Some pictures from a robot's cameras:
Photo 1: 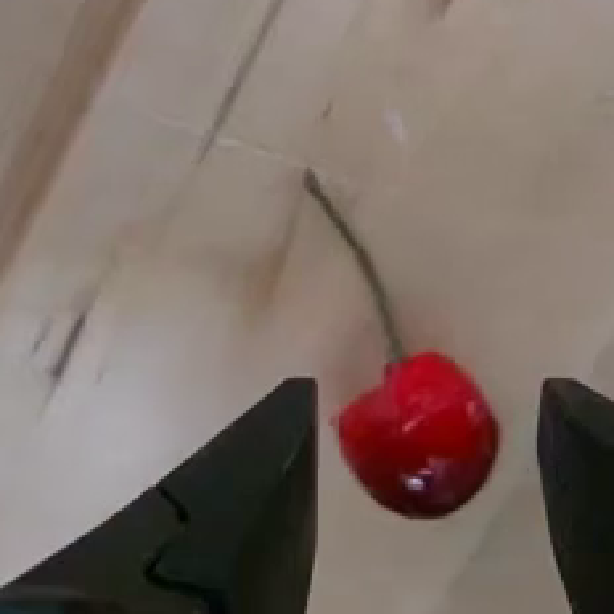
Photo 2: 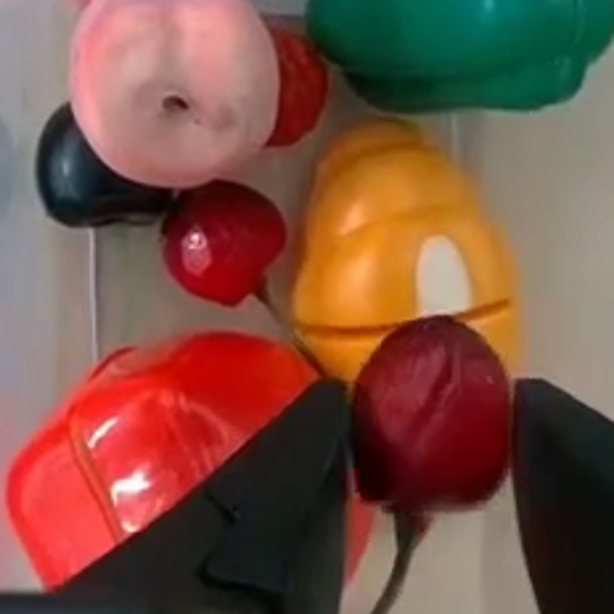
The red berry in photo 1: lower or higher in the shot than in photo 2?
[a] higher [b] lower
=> [b] lower
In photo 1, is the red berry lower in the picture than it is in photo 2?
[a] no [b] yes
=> [b] yes
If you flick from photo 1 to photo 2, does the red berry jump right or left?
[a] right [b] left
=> [b] left
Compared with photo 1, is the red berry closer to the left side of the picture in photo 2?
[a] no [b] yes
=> [b] yes
